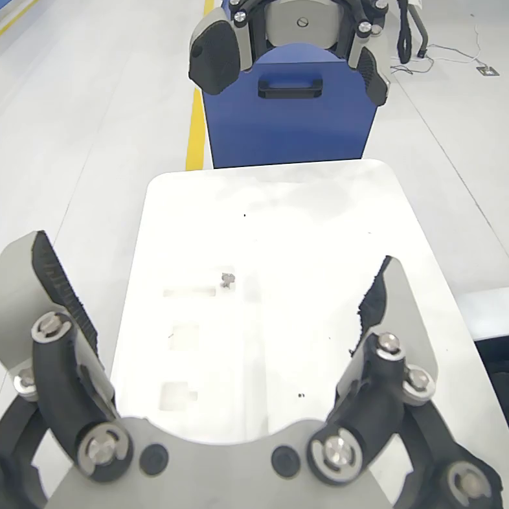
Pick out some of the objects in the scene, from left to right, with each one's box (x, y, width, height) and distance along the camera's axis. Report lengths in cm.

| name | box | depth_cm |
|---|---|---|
| small metal part | [31, 311, 40, 32] | 8.2 |
| small metal part | [77, 423, 52, 53] | 5.9 |
| small metal part | [139, 444, 30, 33] | 5.9 |
| small metal part | [271, 446, 29, 33] | 5.9 |
| small metal part | [310, 428, 53, 56] | 5.6 |
| small metal part | [402, 364, 34, 42] | 7.6 |
| small metal part | [446, 461, 47, 46] | 5.9 |

